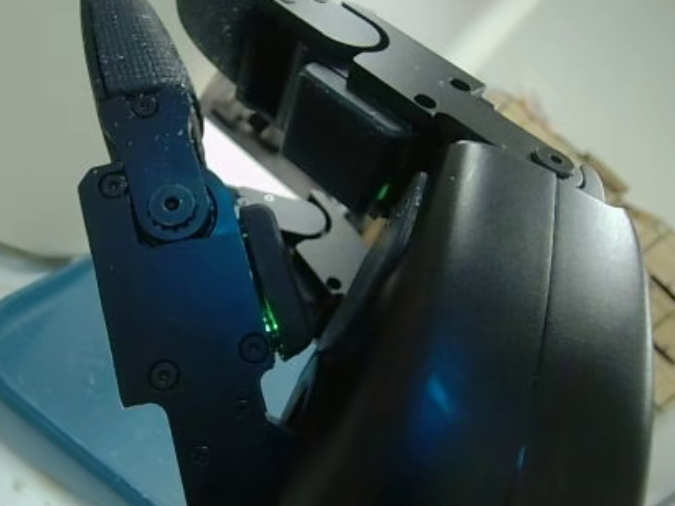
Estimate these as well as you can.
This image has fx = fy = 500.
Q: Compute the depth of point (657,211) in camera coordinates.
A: Close to 304.2 centimetres.
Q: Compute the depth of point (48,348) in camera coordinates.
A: Close to 21.3 centimetres.
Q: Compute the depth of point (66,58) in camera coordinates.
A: Close to 20.1 centimetres.
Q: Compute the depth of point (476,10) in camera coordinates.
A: Close to 316.9 centimetres.
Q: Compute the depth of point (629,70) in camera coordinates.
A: Close to 297.9 centimetres.
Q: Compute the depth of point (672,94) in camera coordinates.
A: Close to 296.3 centimetres.
